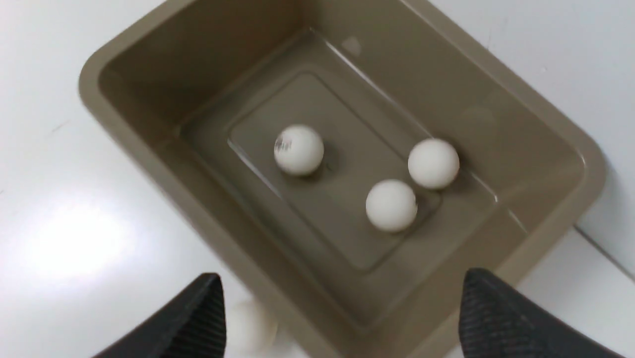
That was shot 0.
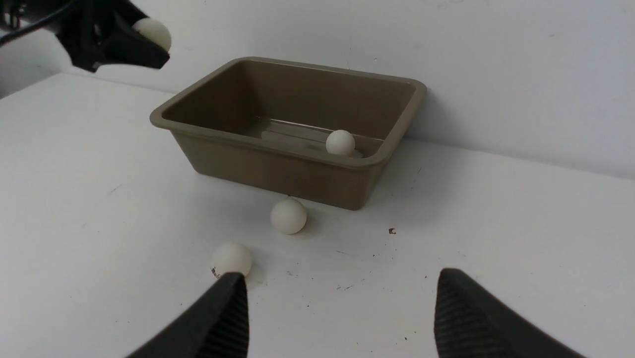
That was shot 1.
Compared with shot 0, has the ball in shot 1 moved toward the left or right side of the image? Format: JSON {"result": "left"}
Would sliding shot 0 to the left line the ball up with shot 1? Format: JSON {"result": "yes"}
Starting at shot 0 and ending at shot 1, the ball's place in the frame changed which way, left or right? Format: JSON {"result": "left"}
